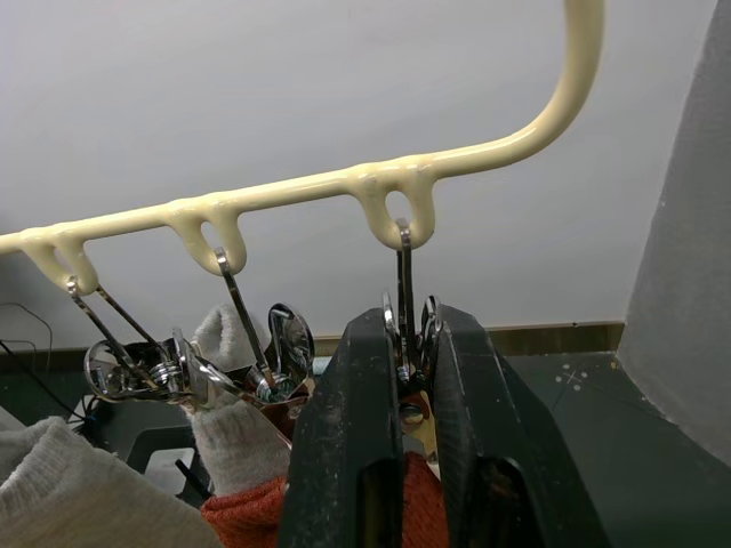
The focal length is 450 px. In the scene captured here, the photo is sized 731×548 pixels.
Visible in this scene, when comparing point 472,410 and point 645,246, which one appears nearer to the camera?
point 472,410

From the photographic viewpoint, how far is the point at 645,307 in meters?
0.882

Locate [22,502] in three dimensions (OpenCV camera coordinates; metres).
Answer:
(-0.120, 0.080, 0.156)

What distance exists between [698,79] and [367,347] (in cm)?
82.2

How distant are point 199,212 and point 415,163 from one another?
54 millimetres

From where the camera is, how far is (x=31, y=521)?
0.159 meters

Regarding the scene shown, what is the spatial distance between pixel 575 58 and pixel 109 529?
23.2cm

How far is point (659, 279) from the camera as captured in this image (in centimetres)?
82.4

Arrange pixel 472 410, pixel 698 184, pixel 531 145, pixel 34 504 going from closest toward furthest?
pixel 472 410 → pixel 531 145 → pixel 34 504 → pixel 698 184

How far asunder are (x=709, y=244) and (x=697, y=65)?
27.0 centimetres

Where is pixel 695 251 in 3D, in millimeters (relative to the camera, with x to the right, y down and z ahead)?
(541, -37, 726)

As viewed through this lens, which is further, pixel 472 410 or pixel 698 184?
pixel 698 184

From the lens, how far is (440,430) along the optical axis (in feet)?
0.269

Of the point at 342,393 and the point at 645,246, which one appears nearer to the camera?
the point at 342,393

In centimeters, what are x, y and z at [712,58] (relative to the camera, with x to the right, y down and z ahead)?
(49.3, -30.7, 62.7)

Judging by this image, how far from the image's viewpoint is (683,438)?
32.77 inches

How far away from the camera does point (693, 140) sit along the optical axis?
68.7cm

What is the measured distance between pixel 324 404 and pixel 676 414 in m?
1.021

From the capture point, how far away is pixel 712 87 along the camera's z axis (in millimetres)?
637

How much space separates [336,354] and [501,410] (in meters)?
0.029

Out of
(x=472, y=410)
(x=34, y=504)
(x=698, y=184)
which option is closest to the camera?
(x=472, y=410)

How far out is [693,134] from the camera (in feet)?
2.247

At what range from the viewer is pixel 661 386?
876mm
